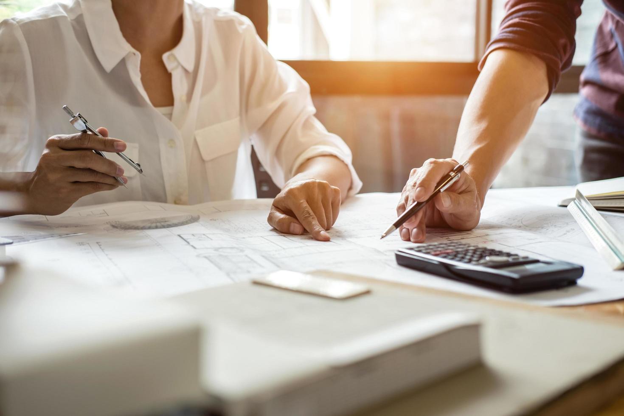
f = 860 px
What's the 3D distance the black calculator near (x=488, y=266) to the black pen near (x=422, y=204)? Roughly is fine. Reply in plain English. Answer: Around 174 millimeters.
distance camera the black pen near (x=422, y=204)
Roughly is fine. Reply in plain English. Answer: 892 millimeters or so.
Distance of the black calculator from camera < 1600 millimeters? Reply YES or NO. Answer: YES
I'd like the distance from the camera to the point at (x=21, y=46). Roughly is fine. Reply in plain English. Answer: Around 1121 millimeters.
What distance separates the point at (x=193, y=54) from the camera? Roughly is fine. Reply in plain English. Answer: 1240 millimeters.
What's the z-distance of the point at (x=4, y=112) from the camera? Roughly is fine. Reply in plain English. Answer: About 1111 millimeters.
